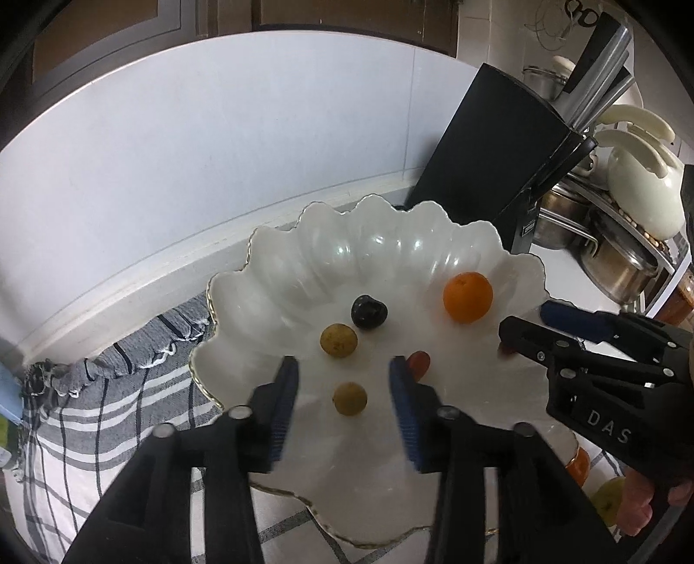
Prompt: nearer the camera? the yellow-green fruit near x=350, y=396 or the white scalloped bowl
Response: the yellow-green fruit

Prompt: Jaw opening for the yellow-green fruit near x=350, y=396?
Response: about 2.2 centimeters

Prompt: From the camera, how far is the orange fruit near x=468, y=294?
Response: about 21.0 centimeters

